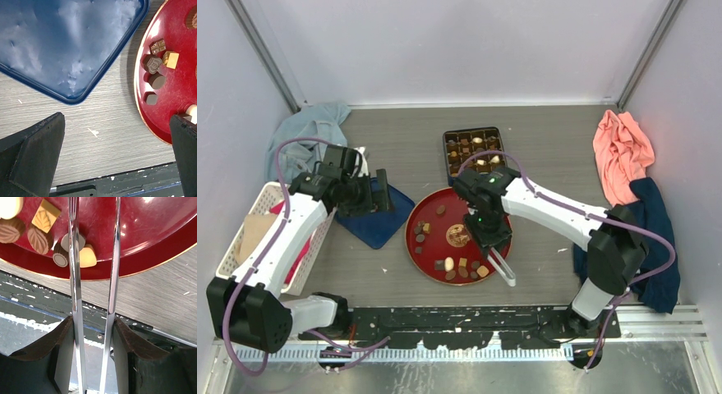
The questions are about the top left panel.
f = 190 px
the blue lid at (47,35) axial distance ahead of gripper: 127 millimeters
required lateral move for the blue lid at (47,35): left
